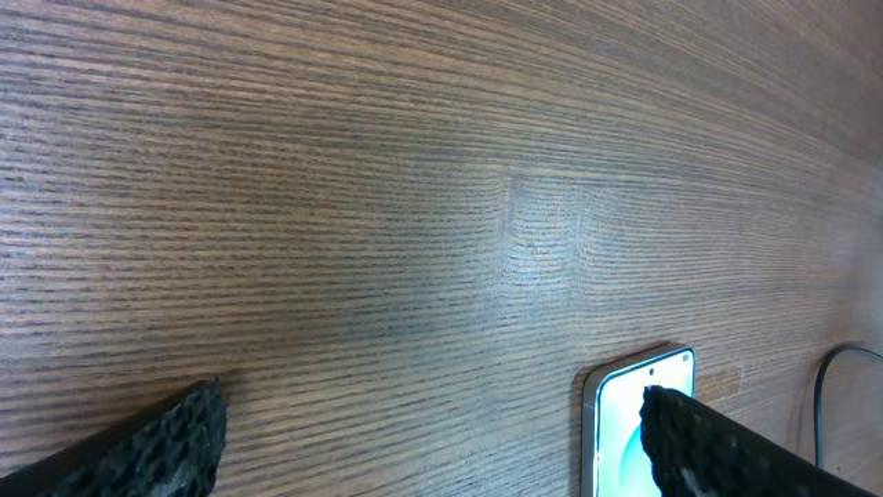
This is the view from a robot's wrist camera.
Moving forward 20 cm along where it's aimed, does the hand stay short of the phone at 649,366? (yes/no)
No.
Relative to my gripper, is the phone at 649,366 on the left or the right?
Right!
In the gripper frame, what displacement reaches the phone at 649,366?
Right 8.9 cm, down 5.6 cm, forward 7.8 cm.
